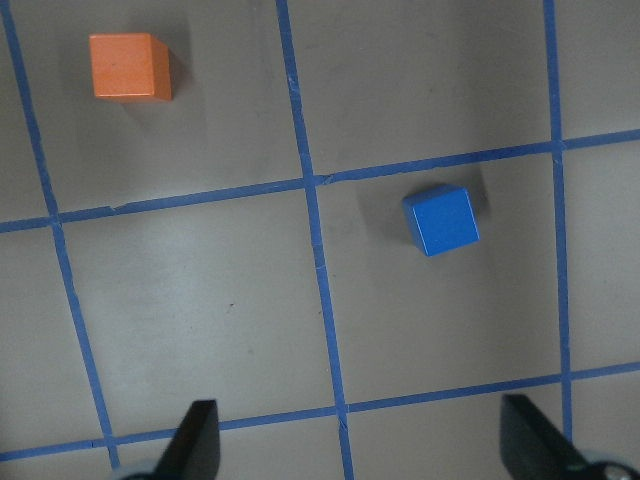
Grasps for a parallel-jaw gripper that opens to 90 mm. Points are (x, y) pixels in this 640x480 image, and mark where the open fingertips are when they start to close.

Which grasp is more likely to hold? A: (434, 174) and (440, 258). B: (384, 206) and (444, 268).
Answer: A

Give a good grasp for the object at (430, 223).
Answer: [[400, 229], [473, 205]]

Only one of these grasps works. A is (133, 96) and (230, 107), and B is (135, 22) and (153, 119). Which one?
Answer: B

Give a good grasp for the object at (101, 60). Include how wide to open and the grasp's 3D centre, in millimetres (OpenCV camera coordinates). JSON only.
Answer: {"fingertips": [[133, 26], [138, 115]], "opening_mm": 73, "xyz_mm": [-165, -144, 401]}

